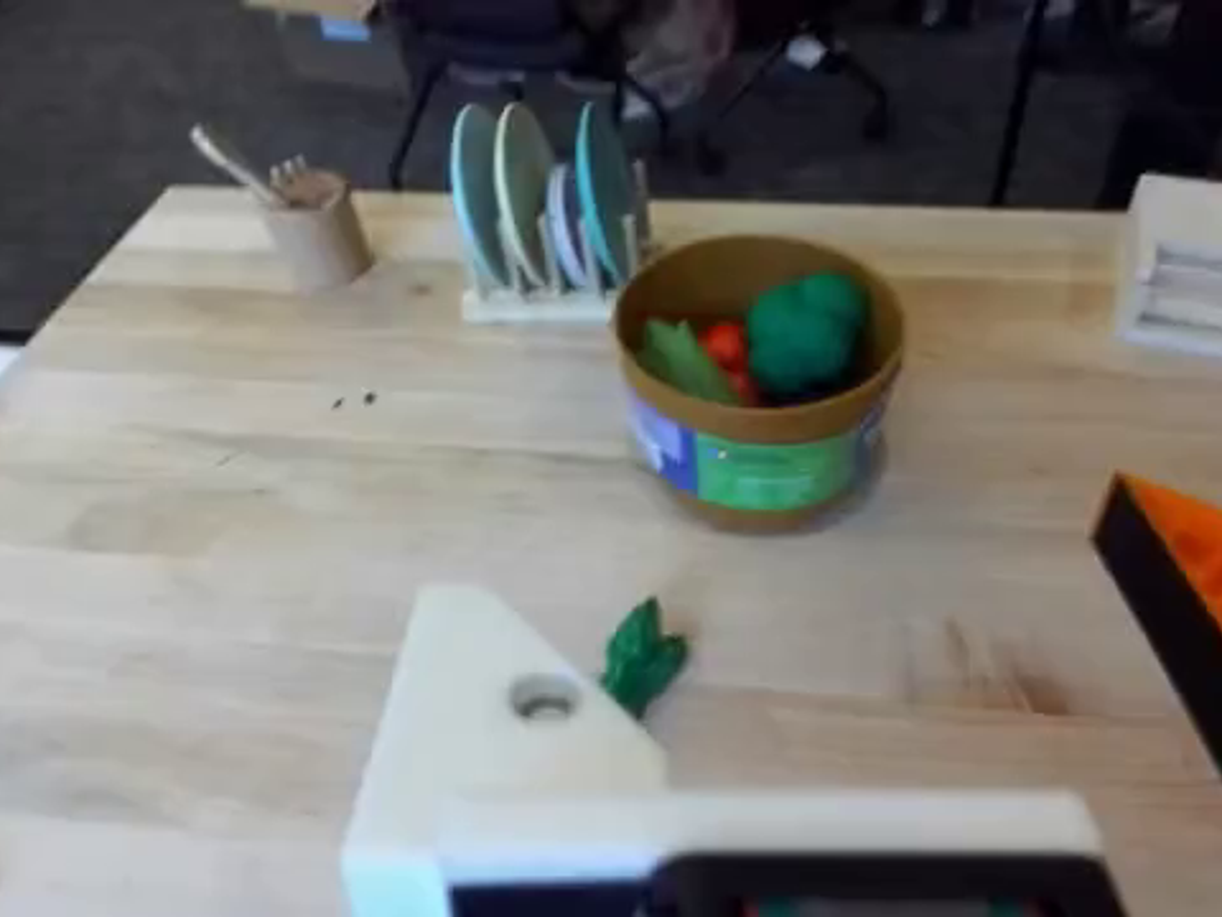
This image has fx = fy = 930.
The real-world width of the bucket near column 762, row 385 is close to 12 cm.
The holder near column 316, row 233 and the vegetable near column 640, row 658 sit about 38 cm from each other.
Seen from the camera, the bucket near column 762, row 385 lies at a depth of 46 cm.
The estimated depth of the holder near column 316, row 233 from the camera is 61 cm.
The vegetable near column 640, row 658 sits 40 cm from the camera.
